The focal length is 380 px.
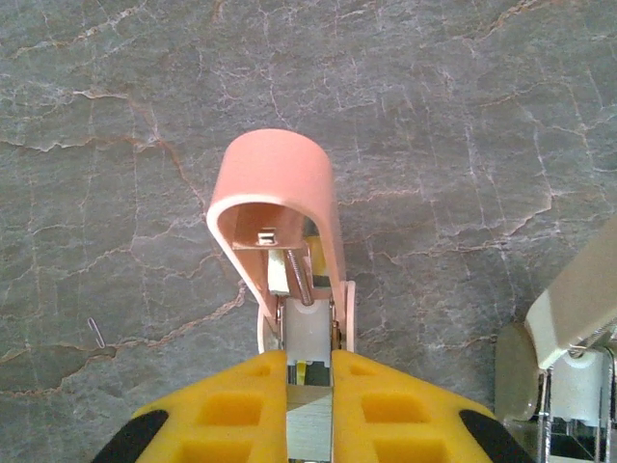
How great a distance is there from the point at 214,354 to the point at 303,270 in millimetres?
66

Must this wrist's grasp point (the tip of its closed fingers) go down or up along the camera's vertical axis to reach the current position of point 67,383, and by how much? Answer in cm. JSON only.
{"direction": "down", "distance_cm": 2.3}

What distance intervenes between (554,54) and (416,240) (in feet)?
0.251

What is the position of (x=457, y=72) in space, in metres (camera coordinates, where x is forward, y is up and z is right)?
(0.128, 0.053, 0.049)

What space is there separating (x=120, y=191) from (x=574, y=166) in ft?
0.522

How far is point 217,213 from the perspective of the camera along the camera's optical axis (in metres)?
0.065

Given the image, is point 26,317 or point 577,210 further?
point 26,317

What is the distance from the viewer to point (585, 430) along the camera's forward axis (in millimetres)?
99

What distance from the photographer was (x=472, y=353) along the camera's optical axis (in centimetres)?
12.1

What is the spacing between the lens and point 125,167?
0.143 meters

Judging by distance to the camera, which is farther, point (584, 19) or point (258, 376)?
point (584, 19)

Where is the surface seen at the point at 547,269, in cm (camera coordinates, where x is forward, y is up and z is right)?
(11.9, -1.3, 7.5)

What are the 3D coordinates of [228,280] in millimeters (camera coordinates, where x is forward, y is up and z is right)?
(134, -18, -30)

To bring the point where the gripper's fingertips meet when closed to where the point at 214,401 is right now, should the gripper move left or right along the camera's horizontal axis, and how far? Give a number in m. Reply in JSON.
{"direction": "left", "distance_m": 0.019}

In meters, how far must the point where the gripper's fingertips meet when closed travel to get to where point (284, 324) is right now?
0.017

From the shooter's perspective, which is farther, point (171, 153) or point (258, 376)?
point (171, 153)

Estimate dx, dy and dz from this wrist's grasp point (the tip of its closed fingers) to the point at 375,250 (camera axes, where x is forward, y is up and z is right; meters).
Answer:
(0.034, 0.028, 0.021)

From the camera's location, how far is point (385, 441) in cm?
5.8

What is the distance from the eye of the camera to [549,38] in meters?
0.124

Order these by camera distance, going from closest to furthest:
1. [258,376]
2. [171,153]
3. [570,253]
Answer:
[258,376] < [570,253] < [171,153]

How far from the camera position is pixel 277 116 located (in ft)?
0.446

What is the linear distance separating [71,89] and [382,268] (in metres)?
0.140

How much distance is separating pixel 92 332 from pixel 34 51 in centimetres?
11.6

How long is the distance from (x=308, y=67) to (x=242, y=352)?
0.342 ft

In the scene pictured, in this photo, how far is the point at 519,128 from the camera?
123mm

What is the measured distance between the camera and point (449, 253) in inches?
4.87

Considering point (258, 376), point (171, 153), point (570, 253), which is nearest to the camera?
point (258, 376)
